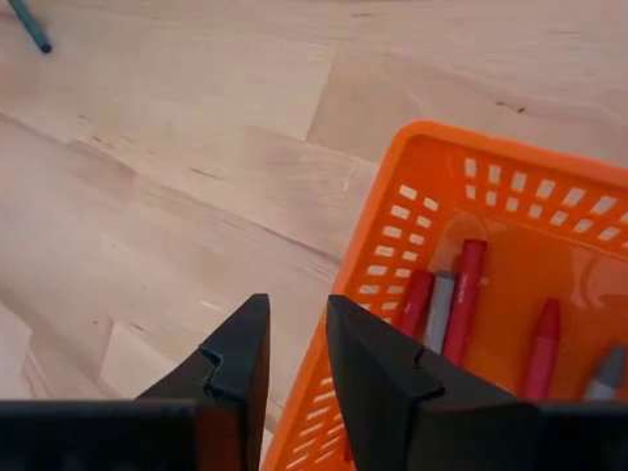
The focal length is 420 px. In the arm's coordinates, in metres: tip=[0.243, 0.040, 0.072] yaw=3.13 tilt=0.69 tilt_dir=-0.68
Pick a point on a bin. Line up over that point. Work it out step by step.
Bin: at (527, 301)
Going straight down, the gripper lands at: (375, 295)
Error right in the picture ≈ 0.048 m
Error up in the picture ≈ -0.001 m
Picture right, in the arm's axes = (cos(yaw), sin(yaw)) = (cos(3.13), sin(3.13)) = (-1.000, 0.012)
Picture up, in the arm's axes = (-sin(yaw), cos(yaw)) = (-0.012, -1.000)
Move = error right × picture right + error up × picture up = 0.048 × (-1.000, 0.012) + (-0.001) × (-0.012, -1.000) = (-0.048, 0.002) m
Goal = tip + move = (0.243, 0.040) + (-0.048, 0.002) = (0.195, 0.042) m
Distance to move = √((-0.048)² + 0.002²) = 0.048 m
Lined up before the move (within 0.02 m)? 0.048 ≥ 0.02, so no
